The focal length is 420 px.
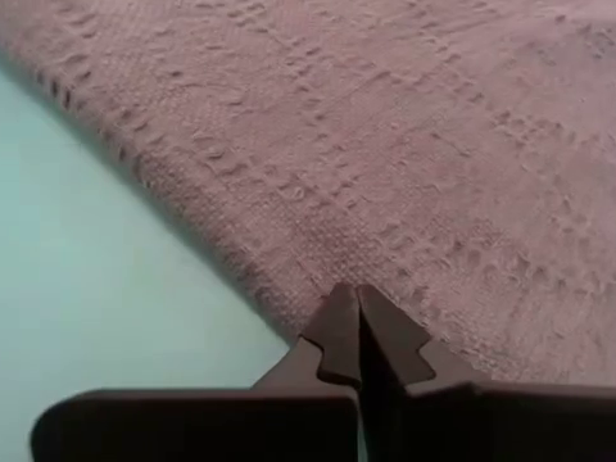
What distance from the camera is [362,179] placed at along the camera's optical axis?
0.131 m

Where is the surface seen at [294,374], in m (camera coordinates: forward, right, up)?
(0.061, -0.002, -0.021)

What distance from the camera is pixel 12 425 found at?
0.311ft

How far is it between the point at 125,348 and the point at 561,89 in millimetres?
172

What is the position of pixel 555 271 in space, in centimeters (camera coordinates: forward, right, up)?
(12.6, 7.6, -1.2)

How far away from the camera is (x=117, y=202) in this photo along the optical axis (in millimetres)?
123

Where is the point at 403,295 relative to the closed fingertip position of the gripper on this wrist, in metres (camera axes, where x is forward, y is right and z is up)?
(0.008, 0.016, 0.001)

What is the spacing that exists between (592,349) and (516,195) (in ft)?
0.166

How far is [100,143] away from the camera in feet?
0.428

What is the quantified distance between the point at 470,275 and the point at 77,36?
15.0cm

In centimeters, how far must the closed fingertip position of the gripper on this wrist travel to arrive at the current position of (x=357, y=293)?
1.1

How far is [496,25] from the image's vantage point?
0.165 m

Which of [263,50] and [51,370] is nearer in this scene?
[51,370]

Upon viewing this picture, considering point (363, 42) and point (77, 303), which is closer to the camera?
point (77, 303)

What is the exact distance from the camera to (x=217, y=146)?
0.426ft

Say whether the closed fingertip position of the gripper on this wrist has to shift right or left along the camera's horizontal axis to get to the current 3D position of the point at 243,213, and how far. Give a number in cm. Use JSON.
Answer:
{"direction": "left", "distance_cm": 3.0}

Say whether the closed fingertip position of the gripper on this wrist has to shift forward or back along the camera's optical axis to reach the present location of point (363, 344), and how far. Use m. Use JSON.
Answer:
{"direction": "back", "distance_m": 0.027}

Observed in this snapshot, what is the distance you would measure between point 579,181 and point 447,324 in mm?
72

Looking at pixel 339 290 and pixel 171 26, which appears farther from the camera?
pixel 171 26

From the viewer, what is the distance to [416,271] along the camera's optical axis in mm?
121

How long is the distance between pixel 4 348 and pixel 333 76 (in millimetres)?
126

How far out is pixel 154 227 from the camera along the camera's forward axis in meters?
0.121

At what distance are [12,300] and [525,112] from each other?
0.565 ft

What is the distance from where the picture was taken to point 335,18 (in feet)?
0.515

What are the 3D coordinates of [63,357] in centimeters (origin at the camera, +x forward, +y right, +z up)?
(10.3, -6.1, -3.1)
